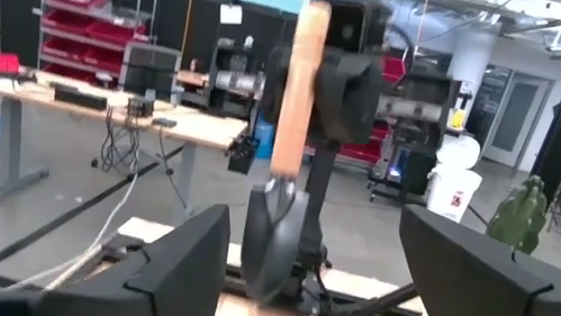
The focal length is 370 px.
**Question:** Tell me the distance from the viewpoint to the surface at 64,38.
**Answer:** About 470 cm.

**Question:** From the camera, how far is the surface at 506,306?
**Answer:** About 6 cm.

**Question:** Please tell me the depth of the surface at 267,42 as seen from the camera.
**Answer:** About 487 cm.

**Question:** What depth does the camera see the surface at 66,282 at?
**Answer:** About 62 cm.

